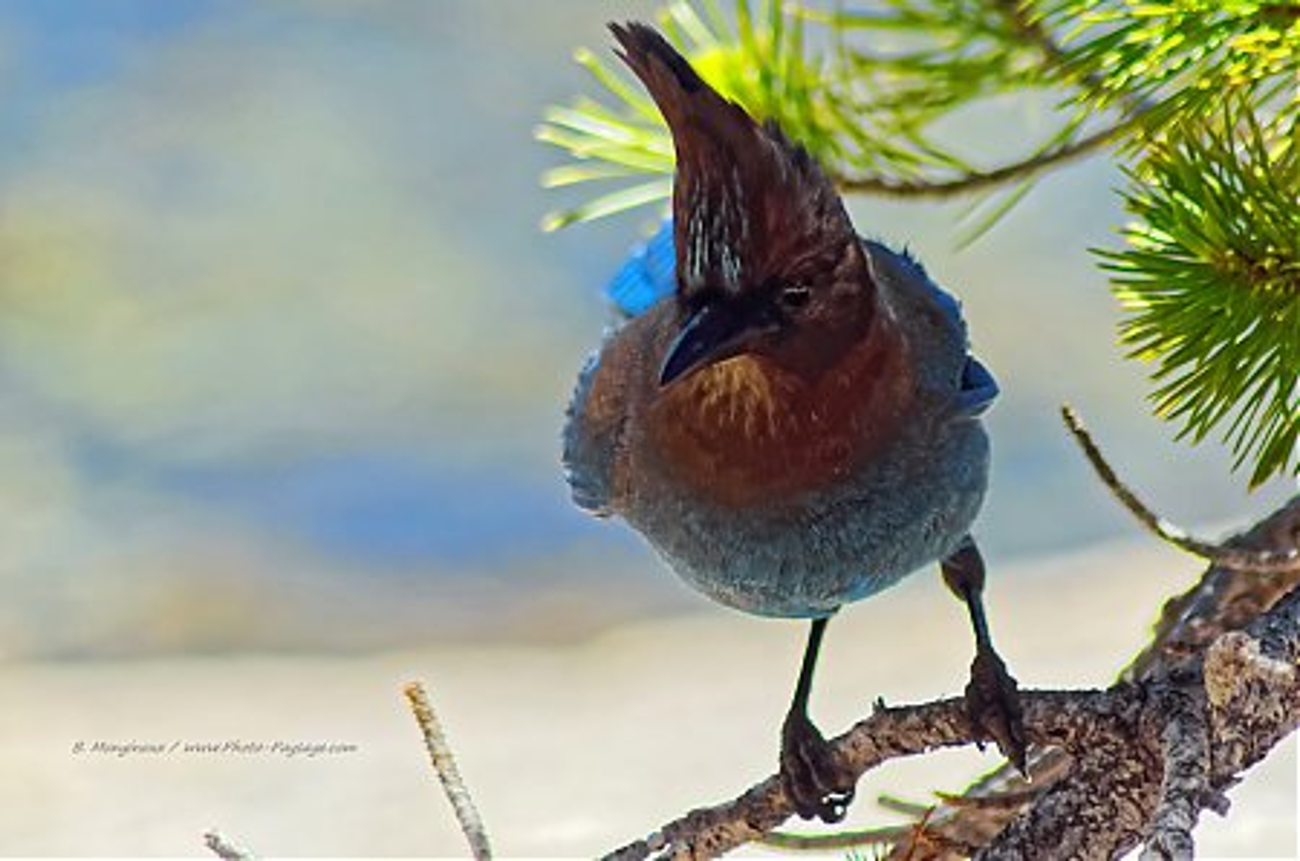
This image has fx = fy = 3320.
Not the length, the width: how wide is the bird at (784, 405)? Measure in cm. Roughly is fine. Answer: 10 cm
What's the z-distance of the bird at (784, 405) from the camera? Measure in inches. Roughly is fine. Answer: 30 in
